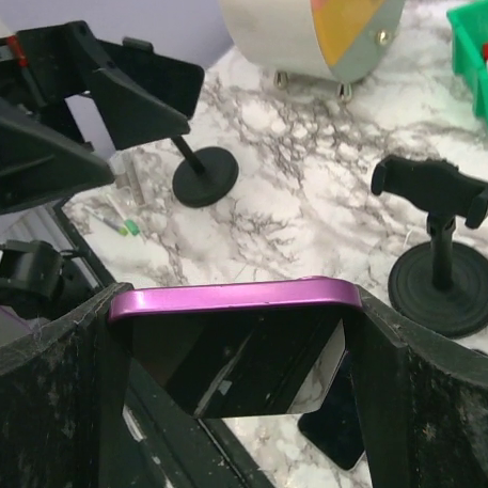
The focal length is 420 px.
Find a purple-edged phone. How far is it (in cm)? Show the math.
Pixel: (248, 349)
Edges: (134, 357), (344, 342)
Size in the image = sqrt((344 - 134)^2 + (357 - 342)^2) = 211 px
Physical size ≈ 6.5 cm
Distance from the camera = focal length * physical size / size in the image = 420 * 6.5 / 211 = 12.9 cm
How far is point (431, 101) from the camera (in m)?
0.584
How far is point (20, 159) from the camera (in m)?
0.243
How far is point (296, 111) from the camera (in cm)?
67.4
